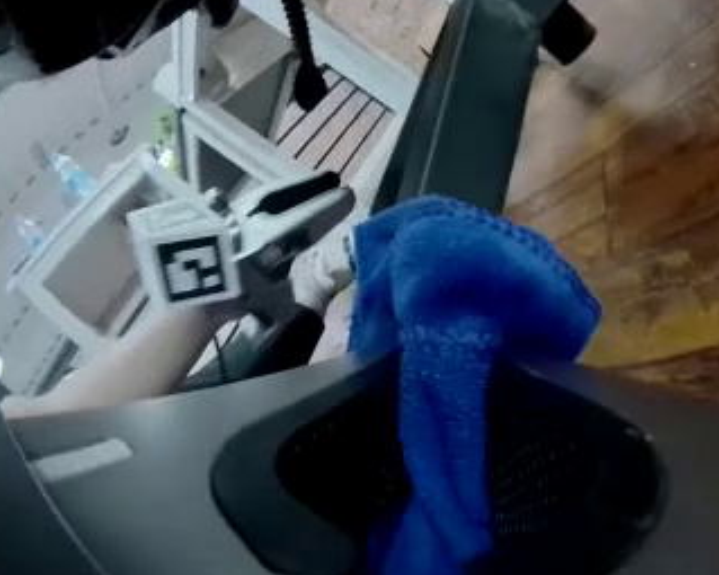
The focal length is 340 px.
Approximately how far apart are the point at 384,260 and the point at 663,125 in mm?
215

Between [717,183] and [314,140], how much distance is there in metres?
2.875

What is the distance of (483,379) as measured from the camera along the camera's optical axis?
103 millimetres

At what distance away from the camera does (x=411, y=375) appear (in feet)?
0.345

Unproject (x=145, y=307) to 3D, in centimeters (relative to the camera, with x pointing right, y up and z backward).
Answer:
(-127.5, -17.5, -203.4)

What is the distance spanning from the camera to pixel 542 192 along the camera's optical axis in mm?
267

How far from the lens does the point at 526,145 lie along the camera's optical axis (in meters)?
0.336

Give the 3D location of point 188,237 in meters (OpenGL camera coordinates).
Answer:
(-0.132, 0.032, -0.260)

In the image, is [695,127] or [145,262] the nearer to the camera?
[695,127]

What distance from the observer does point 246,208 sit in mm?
343

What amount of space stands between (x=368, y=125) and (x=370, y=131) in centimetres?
7.8

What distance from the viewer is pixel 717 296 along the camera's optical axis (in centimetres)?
10.0

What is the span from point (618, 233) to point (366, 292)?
0.164m

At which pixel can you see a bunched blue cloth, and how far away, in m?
[451, 337], 0.100 m

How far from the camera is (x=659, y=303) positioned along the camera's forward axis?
0.128m

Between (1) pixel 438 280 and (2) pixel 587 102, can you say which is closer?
(1) pixel 438 280

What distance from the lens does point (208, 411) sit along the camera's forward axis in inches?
2.93

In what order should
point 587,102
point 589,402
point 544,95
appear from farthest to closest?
point 544,95 → point 587,102 → point 589,402
